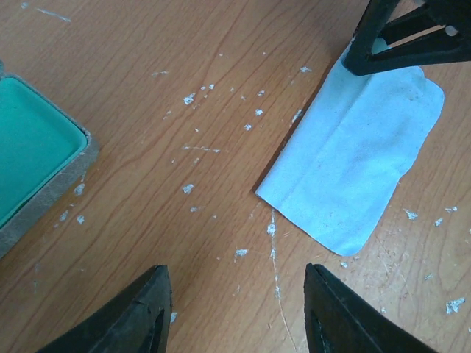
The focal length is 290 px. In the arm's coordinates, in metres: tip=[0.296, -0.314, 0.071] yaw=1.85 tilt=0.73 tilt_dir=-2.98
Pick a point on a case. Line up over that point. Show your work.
Case: at (37, 151)
Spot straight below the gripper: (224, 275)
Gap right in the picture: about -0.106 m
Gap up in the picture: about 0.066 m
Picture right, in the arm's axes = (cos(yaw), sin(yaw)) = (cos(1.85), sin(1.85)) = (-0.276, 0.961)
Picture up, in the arm's axes = (-sin(yaw), cos(yaw)) = (-0.961, -0.276)
Move = gap right * picture right + gap up * picture up = -0.106 * (-0.276, 0.961) + 0.066 * (-0.961, -0.276) = (-0.034, -0.120) m
New position = tip + move = (0.296, -0.314) + (-0.034, -0.120) = (0.262, -0.434) m
Length of the move = sqrt((-0.034)^2 + (-0.120)^2) = 0.125 m
Lined up before moving (within 0.02 m)? 0.125 >= 0.02, so no
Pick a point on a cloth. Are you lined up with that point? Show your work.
Cloth: at (357, 169)
Spot straight below the gripper: (224, 275)
Gap right in the picture: about 0.080 m
Gap up in the picture: about 0.060 m
Picture right, in the arm's axes = (cos(yaw), sin(yaw)) = (cos(1.85), sin(1.85)) = (-0.276, 0.961)
Picture up, in the arm's axes = (-sin(yaw), cos(yaw)) = (-0.961, -0.276)
Move = gap right * picture right + gap up * picture up = 0.080 * (-0.276, 0.961) + 0.060 * (-0.961, -0.276) = (-0.080, 0.060) m
New position = tip + move = (0.296, -0.314) + (-0.080, 0.060) = (0.216, -0.254) m
Length of the move = sqrt((-0.080)^2 + 0.060^2) = 0.100 m
Lined up (within 0.02 m)? 0.100 >= 0.02, so no
